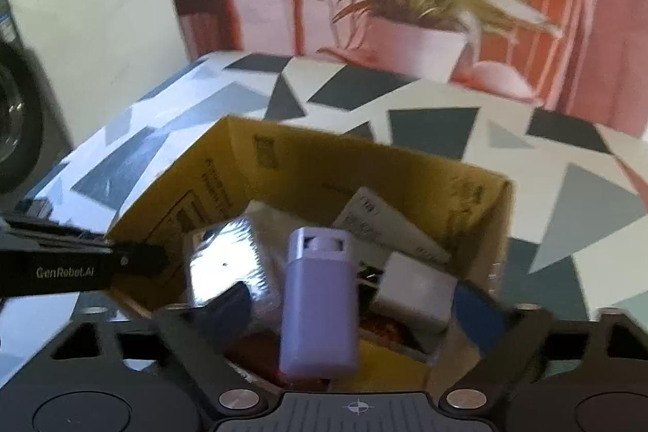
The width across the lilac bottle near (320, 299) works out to 4.2 centimetres.
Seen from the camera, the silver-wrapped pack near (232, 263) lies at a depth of 23.1 centimetres.
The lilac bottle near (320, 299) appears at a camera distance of 20.5 centimetres.
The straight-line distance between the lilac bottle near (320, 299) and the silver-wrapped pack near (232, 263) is 6.4 centimetres.
